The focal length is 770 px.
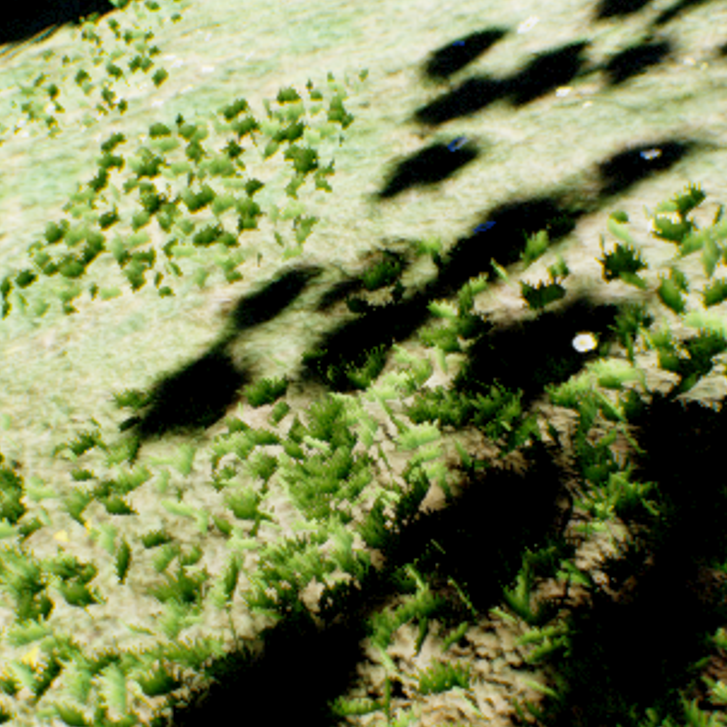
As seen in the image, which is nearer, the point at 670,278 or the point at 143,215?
the point at 670,278

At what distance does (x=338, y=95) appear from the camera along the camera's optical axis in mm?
3791

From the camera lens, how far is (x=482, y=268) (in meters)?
2.42

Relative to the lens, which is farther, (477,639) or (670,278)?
(670,278)

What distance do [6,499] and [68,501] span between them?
0.21 m

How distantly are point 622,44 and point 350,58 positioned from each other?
58.7 inches

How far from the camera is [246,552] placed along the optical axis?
73.6 inches

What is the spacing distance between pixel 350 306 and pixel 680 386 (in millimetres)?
1087

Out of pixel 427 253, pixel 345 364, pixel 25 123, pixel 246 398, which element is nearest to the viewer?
pixel 345 364

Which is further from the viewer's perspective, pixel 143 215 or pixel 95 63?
pixel 95 63

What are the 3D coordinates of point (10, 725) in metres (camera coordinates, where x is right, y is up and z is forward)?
(-0.80, -0.83, 1.66)

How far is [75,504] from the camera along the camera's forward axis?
2166 millimetres

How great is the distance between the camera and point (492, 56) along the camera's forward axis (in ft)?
11.9

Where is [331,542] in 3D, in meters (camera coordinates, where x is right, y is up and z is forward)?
(-0.08, -0.43, 1.80)

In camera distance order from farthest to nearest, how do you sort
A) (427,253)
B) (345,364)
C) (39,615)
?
(427,253)
(345,364)
(39,615)

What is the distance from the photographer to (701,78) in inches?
112

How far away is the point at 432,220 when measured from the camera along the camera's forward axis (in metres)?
2.75

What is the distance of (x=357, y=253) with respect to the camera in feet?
9.08

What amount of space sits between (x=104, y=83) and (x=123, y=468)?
3829 millimetres

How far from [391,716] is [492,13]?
11.7ft

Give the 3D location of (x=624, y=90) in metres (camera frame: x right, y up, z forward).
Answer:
(0.96, 1.00, 2.98)

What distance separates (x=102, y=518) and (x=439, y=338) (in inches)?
42.6

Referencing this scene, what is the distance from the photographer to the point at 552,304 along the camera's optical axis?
2165 mm
